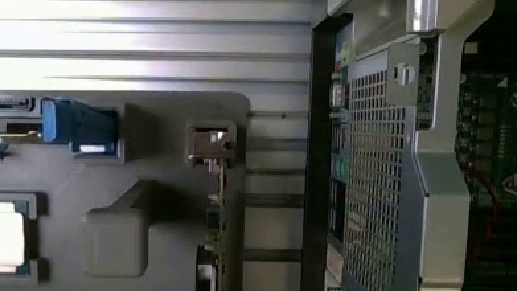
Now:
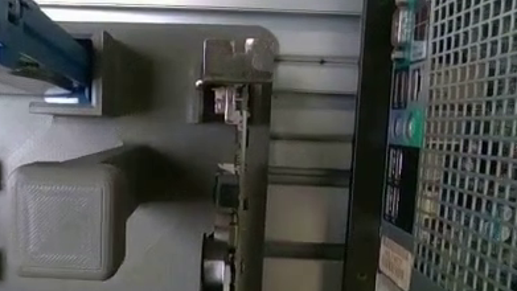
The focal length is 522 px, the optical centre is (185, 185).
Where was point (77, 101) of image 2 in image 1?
[104, 150]
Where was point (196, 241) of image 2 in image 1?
[192, 250]
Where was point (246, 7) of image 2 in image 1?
[226, 77]
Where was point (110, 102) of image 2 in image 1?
[129, 153]
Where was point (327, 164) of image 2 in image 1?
[288, 191]
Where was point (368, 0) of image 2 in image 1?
[313, 74]
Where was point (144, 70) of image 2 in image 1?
[152, 125]
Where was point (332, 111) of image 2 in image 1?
[291, 152]
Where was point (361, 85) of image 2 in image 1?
[310, 134]
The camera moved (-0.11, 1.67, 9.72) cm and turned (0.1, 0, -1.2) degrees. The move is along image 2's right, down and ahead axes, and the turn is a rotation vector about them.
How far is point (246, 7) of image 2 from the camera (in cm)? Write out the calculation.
In image 1: (226, 77)
Lens distortion: small
With the camera's turn undone = (226, 77) rotated by (-0.1, 0, 1.2) degrees = (228, 79)
Shift in y = 79 - 7 = 72 px
Pixels from centre = 79 - 185 = -106 px
Depth = (focal length * move down - pixels from centre * move ahead) / shift = (522 * 1.67 - (-106) * 9.72) / 72 = (871.74 - (-1030.32)) / 72 = 1902.06 / 72 = 26.4 cm
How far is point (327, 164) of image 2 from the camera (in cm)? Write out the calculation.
In image 1: (288, 191)
Lens distortion: small
With the camera's turn undone = (288, 191) rotated by (-0.1, 0, 1.2) degrees = (288, 194)
Shift in x = 288 - 327 = -39 px
Pixels from centre = 288 - 185 = 103 px
Depth = (focal length * move right - pixels from centre * move ahead) / shift = (522 * (-0.11) - 103 * 9.72) / (-39) = (-57.42 - 1001.16) / (-39) = -1058.58 / (-39) = 27.1 cm
